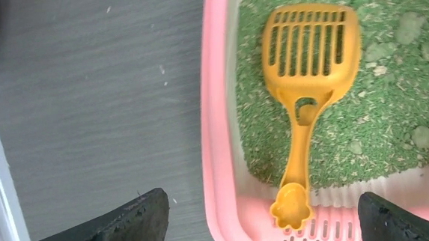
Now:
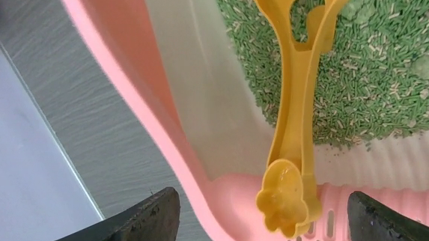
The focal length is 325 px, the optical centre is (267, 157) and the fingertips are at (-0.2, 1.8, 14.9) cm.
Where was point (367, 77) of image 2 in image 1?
[322, 148]
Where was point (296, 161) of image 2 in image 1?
[302, 184]
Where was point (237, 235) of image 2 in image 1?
[252, 235]
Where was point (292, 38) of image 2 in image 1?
[295, 118]
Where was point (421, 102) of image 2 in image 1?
[350, 166]
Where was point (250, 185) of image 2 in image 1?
[259, 204]
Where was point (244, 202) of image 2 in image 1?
[257, 213]
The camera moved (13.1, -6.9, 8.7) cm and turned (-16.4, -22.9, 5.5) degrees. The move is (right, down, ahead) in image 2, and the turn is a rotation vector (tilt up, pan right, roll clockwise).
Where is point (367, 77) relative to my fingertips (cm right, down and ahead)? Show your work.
Match in image 1: (322, 148)
Lens distortion: small
Corrected for the turn = (322, 148) rotated by (16.4, 22.9, -5.5) degrees = (477, 26)
Disparity in x = 477 − 367 = 110 px
Pixels from centre = 477 − 267 = 210 px
Depth = (focal length × move right − pixels from centre × move ahead) ÷ disparity = (325 × 13.1 − 210 × 8.7) ÷ 110 = (4257.5 − 1827) ÷ 110 = 2430.5 ÷ 110 = 22.1 cm
Right of the camera = (x − centre x) × depth ÷ focal length = (367 − 267) × 22.1 ÷ 325 = 6.8 cm
Down from the camera = (y − centre y) × depth ÷ focal length = (77 − 157) × 22.1 ÷ 325 = -5.4 cm
Offset = (right, down, depth) − fingertips = (6.8, -5.4, 22.1) − (-0.2, 1.8, 14.9) = (7.0, -7.2, 7.2) cm
Between the fingers? no
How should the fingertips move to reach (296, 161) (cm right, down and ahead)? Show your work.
Match in image 1: (302, 184)
Lens distortion: small
Corrected for the turn = (302, 184) rotated by (16.4, 22.9, -5.5) degrees = (449, 75)
Disparity in x = 449 − 296 = 153 px
Pixels from centre = 449 − 267 = 182 px
Depth = (focal length × move right − pixels from centre × move ahead) ÷ disparity = (325 × 13.1 − 182 × 8.7) ÷ 153 = (4257.5 − 1583.4) ÷ 153 = 2674.1 ÷ 153 = 17.5 cm
Right of the camera = (x − centre x) × depth ÷ focal length = (296 − 267) × 17.5 ÷ 325 = 1.6 cm
Down from the camera = (y − centre y) × depth ÷ focal length = (161 − 157) × 17.5 ÷ 325 = 0.2 cm
Offset = (right, down, depth) − fingertips = (1.6, 0.2, 17.5) − (-0.2, 1.8, 14.9) = (1.8, -1.6, 2.6) cm
Between the fingers? no
